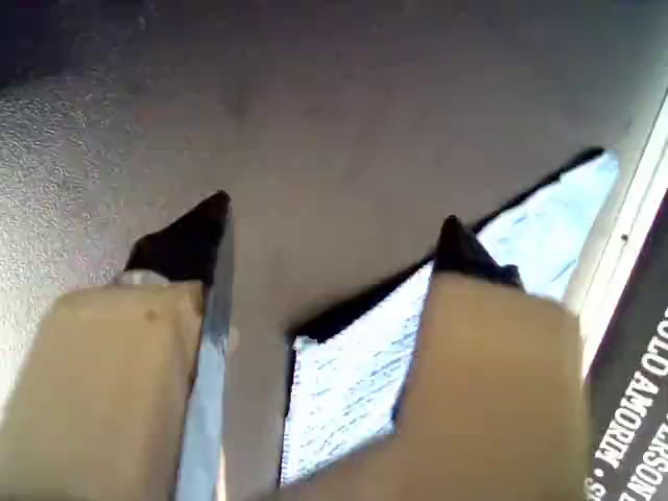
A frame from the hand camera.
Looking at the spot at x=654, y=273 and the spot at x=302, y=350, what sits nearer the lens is the spot at x=302, y=350.
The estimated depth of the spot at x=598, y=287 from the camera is 19.8 inches.
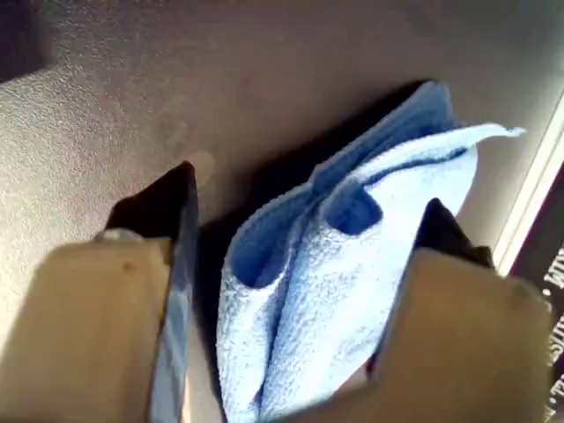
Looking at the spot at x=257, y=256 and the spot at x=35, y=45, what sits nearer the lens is the spot at x=35, y=45.
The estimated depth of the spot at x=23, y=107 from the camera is 3.4 inches.
